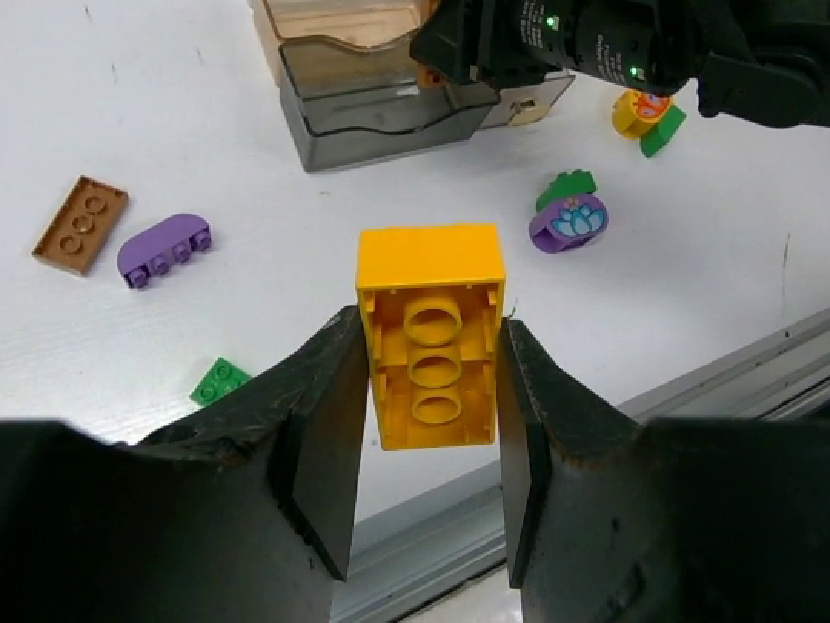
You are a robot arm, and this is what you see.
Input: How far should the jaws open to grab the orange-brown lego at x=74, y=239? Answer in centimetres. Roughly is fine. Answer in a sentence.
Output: The real-world width of the orange-brown lego at x=74, y=239 is close to 4 cm.
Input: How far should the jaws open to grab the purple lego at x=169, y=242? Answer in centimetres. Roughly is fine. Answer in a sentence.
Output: The real-world width of the purple lego at x=169, y=242 is close to 3 cm.
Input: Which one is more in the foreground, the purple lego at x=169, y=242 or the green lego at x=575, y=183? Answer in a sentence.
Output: Of the two, the purple lego at x=169, y=242 and the green lego at x=575, y=183, the one nearest the camera is the purple lego.
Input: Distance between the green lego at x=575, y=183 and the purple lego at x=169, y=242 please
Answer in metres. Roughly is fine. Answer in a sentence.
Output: In the real scene, the green lego at x=575, y=183 and the purple lego at x=169, y=242 are separated by 0.32 m, point to point.
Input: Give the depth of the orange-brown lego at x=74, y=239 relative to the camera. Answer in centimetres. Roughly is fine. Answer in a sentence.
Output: From the lens, the orange-brown lego at x=74, y=239 is about 40 cm away.
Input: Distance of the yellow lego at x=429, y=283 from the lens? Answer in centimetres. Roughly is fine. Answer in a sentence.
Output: The distance from the camera to the yellow lego at x=429, y=283 is 13 cm.
